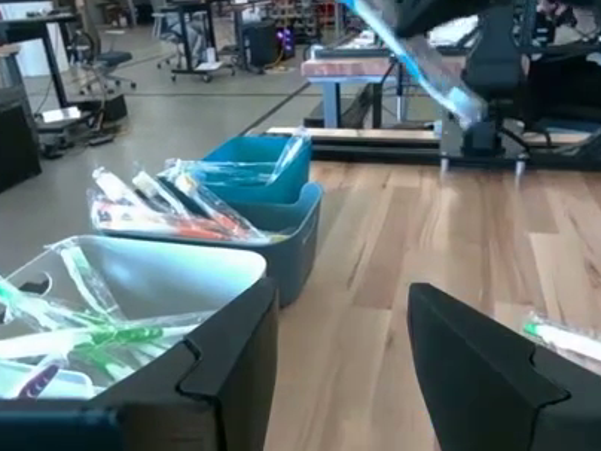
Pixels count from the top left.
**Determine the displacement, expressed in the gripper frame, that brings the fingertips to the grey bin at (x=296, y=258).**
Left by 1.6 centimetres, then down by 11.7 centimetres, then forward by 29.8 centimetres.

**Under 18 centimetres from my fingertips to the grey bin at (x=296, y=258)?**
Nope.

